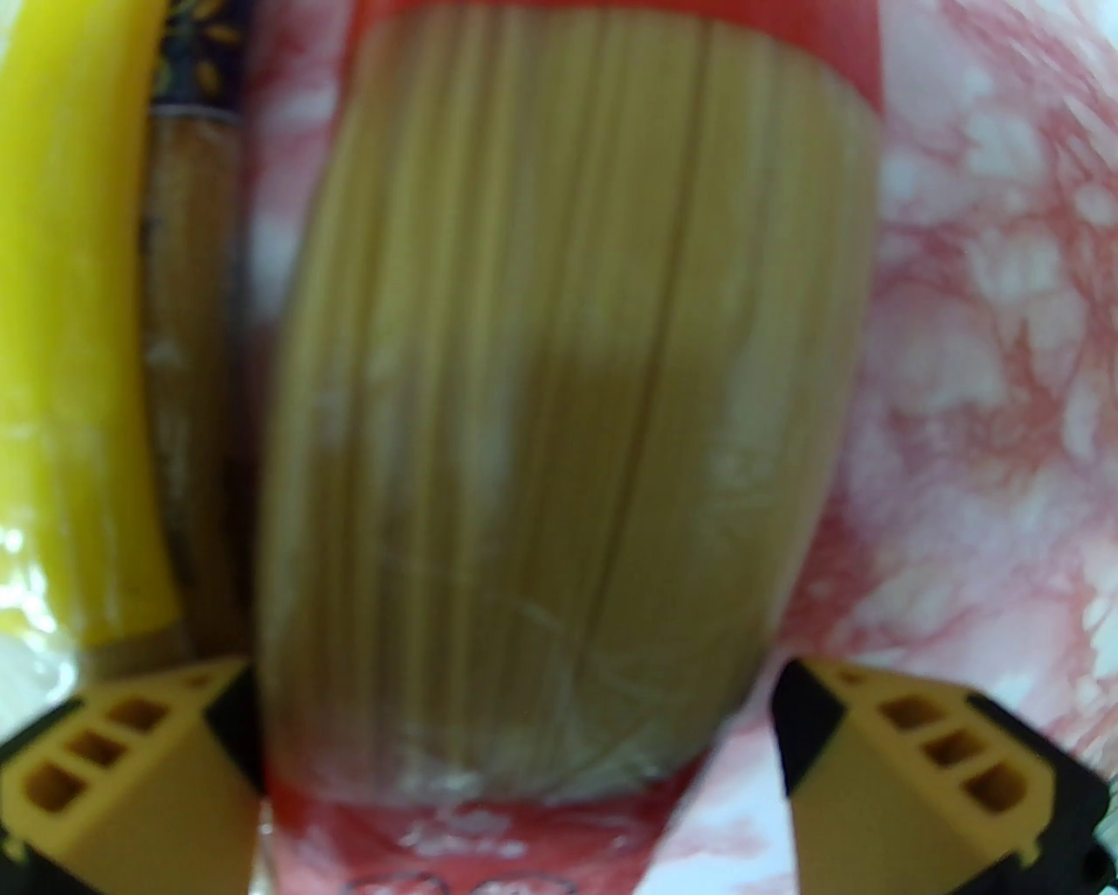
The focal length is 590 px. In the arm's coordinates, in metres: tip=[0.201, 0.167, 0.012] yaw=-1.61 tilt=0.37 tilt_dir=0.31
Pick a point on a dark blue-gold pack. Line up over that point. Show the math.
Dark blue-gold pack: pixel (192, 350)
Going straight down, the gripper lands at: (537, 712)
Gap right in the picture ~ -0.058 m
Gap up in the picture ~ 0.062 m
Picture right, in the arm's axes = (cos(yaw), sin(yaw)) = (cos(-1.61), sin(-1.61)) = (-0.039, -0.999)
Picture up, in the arm's axes = (-sin(yaw), cos(yaw)) = (0.999, -0.039)
Move = gap right * picture right + gap up * picture up = -0.058 * (-0.039, -0.999) + 0.062 * (0.999, -0.039) = (0.064, 0.056) m
New position = tip + move = (0.201, 0.167) + (0.064, 0.056) = (0.265, 0.223) m
Length of the move = sqrt(0.064**2 + 0.056**2) = 0.085 m
Already lined up (within 0.02 m)? 0.085 >= 0.02, so no
